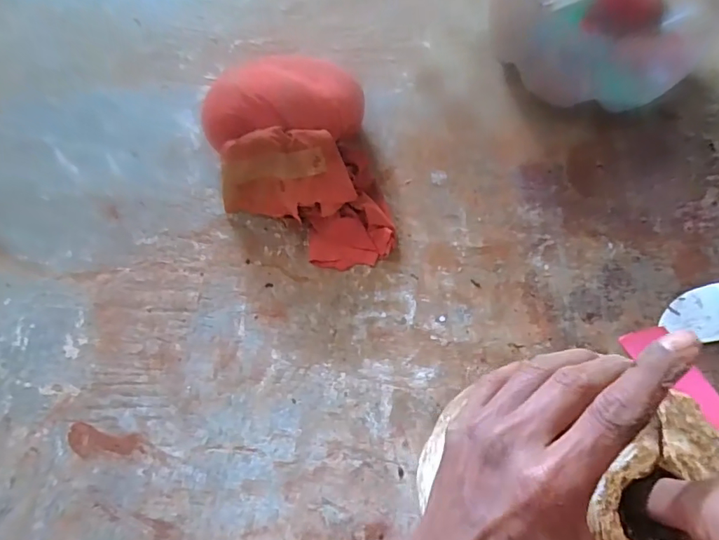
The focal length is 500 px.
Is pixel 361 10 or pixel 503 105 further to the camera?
pixel 361 10

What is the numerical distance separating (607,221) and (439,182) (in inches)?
7.35

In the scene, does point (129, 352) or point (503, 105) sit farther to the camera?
point (503, 105)

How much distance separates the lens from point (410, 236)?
54.3cm

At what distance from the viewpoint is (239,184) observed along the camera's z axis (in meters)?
0.534

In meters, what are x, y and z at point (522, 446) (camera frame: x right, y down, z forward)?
(0.076, 0.082, 0.233)

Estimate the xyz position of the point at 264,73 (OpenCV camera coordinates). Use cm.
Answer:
(-9.6, -19.8, 50.4)

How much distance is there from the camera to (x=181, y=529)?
450mm

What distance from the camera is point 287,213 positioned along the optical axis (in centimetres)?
53.2

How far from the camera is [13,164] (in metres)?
0.592

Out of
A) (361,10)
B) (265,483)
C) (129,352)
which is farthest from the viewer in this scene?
(361,10)

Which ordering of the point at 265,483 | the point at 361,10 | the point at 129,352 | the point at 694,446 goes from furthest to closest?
the point at 361,10, the point at 129,352, the point at 265,483, the point at 694,446

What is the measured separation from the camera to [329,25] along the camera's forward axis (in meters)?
0.661

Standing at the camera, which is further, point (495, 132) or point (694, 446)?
point (495, 132)

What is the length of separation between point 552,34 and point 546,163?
0.438 feet

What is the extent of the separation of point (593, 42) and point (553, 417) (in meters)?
0.441

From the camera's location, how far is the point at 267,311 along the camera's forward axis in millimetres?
521

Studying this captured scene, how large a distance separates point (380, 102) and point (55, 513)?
54.6 cm

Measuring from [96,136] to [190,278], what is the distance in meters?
0.229

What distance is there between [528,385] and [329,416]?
26.2 centimetres

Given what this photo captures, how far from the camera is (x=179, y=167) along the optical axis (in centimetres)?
58.7

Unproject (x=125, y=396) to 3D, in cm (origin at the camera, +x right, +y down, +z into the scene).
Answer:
(-23.3, 12.6, 49.7)

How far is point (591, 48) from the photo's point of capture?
1.704 ft
